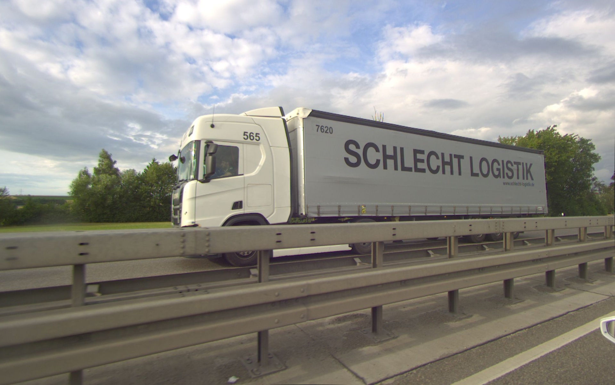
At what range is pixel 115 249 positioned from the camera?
35.1 ft

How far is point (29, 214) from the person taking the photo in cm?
5849

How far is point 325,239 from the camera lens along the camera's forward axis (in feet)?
9.57

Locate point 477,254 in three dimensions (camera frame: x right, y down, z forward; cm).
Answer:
(224, 77, 421)

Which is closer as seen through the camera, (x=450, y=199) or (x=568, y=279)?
(x=568, y=279)

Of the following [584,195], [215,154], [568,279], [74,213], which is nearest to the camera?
[568,279]

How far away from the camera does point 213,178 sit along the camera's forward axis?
731 cm

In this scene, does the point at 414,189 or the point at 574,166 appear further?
the point at 574,166

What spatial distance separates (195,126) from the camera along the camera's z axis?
289 inches

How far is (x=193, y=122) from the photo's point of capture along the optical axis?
294 inches

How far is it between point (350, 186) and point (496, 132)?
33927 mm

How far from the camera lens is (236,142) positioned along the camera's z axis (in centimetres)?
766

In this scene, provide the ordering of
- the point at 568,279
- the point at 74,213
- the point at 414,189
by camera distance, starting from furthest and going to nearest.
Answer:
1. the point at 74,213
2. the point at 414,189
3. the point at 568,279

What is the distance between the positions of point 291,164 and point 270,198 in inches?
41.6

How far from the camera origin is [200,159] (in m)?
7.14

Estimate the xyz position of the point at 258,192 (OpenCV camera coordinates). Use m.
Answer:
(-1.27, -0.06, 7.82)

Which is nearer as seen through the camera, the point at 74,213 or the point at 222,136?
the point at 222,136

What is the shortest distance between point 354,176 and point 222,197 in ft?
12.8

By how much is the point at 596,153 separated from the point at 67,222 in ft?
274

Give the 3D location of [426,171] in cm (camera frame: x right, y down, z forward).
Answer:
(411, -80, 1108)

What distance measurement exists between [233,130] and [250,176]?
114cm

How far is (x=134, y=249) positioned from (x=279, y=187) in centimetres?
604

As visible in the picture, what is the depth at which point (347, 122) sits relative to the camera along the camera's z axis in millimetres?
9243
